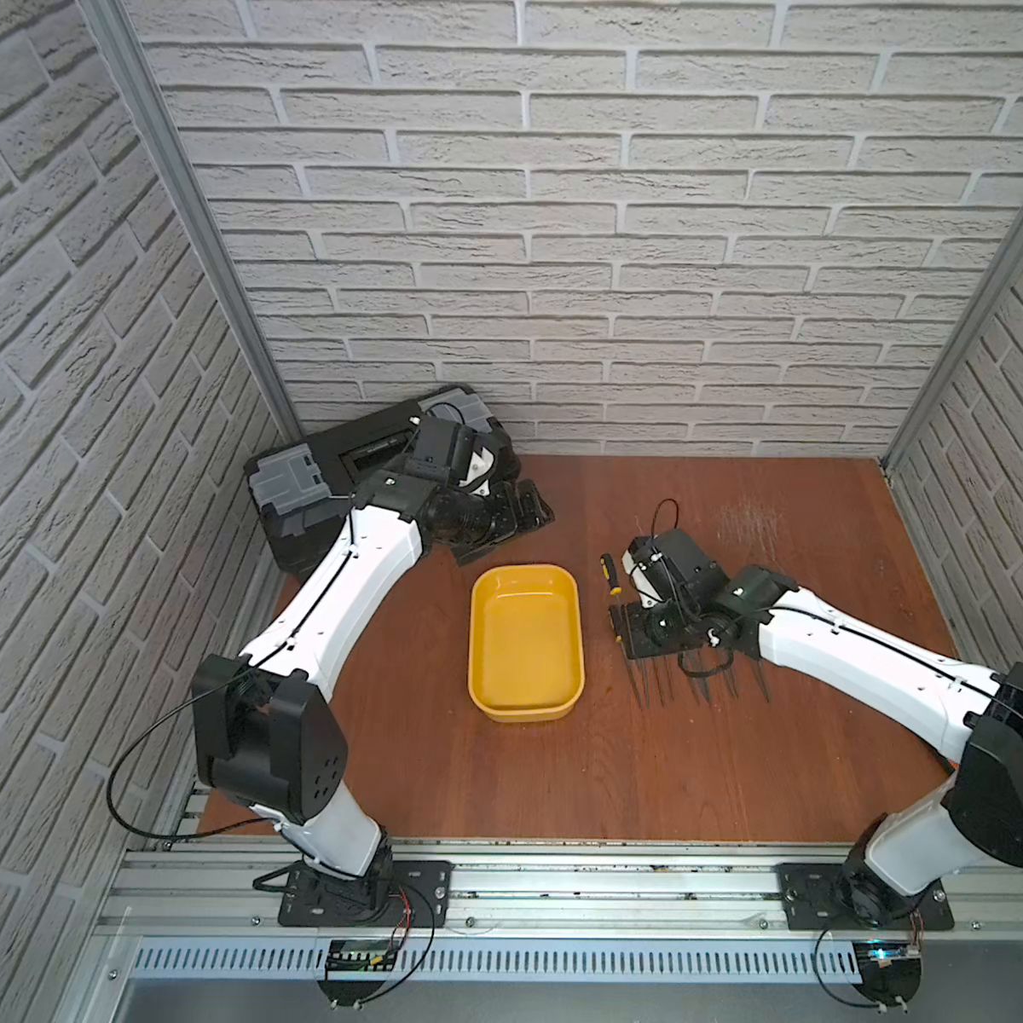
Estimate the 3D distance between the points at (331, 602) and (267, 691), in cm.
8.1
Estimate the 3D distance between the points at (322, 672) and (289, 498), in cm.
54.2
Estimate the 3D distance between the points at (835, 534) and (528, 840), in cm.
73.5
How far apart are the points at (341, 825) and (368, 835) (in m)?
0.077
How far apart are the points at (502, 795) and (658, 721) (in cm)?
24.4
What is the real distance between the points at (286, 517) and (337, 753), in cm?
51.1
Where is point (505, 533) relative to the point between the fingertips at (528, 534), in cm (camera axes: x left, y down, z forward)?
1.9, -0.4, -10.5
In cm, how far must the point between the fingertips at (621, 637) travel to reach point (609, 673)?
13.5
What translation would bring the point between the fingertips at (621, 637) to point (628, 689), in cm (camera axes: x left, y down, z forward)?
-1.9, 9.8, 10.2
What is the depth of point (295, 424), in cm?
118.7
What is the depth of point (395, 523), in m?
0.563
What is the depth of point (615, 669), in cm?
94.8
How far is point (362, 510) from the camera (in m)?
0.572
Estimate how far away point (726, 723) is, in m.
0.900
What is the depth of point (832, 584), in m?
1.052
